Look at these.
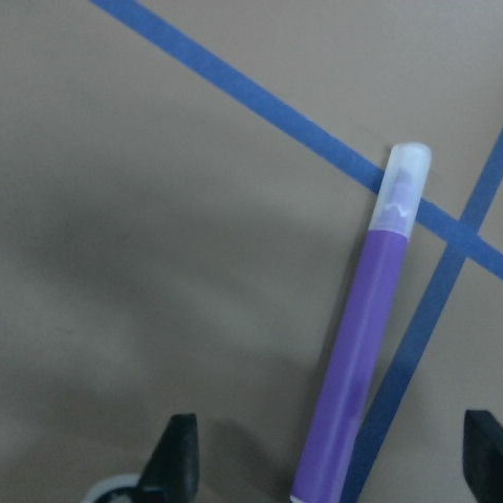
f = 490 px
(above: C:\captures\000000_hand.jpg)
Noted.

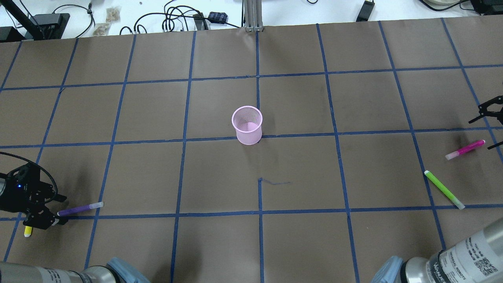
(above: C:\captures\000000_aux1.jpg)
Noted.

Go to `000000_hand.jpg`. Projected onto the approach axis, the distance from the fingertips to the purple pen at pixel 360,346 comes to 1.4 centimetres.
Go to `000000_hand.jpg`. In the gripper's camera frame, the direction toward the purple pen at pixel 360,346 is up.
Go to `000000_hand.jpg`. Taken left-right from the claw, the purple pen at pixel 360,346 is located 1.2 centimetres to the right.
